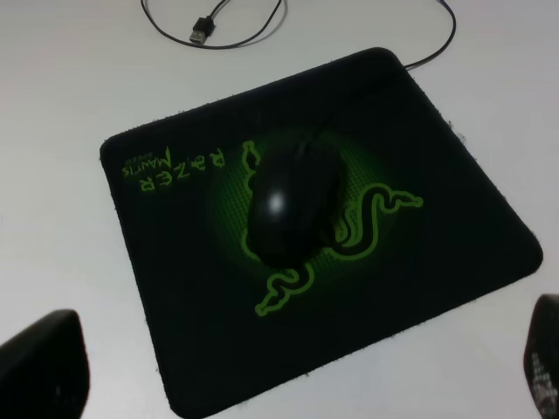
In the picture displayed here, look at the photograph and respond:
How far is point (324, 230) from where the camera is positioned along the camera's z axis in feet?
1.304

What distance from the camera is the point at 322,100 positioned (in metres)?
0.466

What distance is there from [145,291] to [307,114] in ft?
0.659

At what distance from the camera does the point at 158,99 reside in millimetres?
477

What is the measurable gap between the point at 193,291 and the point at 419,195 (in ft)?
0.610

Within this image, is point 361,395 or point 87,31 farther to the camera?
point 87,31

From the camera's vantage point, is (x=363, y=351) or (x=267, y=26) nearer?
(x=363, y=351)

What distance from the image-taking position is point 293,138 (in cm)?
44.5

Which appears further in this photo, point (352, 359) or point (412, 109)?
point (412, 109)

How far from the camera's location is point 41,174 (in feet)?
1.456

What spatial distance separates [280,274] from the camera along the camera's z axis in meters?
0.382

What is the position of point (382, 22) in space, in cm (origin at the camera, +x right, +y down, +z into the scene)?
(9.4, -18.4, 51.5)

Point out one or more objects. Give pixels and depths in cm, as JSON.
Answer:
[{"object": "black mouse", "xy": [293, 203], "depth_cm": 36.7}, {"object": "USB plug", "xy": [202, 30], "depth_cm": 51.1}]

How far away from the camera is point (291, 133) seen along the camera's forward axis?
44.8cm

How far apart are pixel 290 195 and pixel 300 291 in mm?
69

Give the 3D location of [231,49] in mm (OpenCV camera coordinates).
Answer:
(-51, -156, 506)

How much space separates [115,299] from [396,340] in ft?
0.655

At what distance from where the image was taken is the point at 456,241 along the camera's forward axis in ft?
1.275
